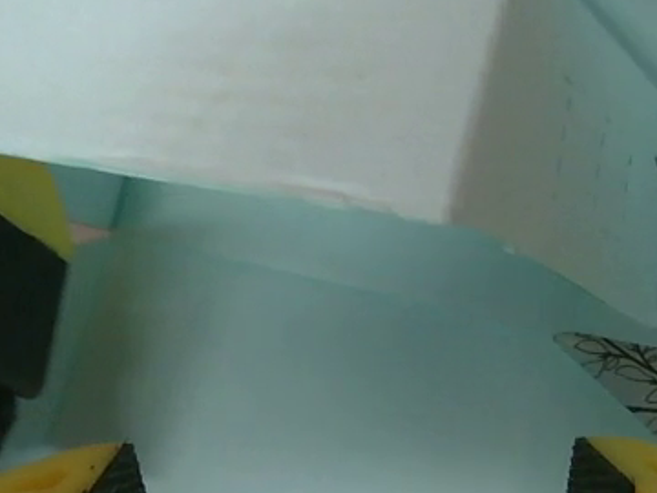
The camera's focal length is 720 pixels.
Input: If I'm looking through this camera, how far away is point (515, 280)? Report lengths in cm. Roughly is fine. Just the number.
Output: 17
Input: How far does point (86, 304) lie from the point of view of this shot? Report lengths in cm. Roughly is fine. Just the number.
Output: 23
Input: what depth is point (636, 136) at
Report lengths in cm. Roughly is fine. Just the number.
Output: 10
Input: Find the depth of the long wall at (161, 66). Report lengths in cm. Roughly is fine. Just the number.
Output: 9
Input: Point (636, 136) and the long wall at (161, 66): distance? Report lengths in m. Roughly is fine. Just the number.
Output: 0.07
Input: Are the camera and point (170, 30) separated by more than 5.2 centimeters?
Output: yes
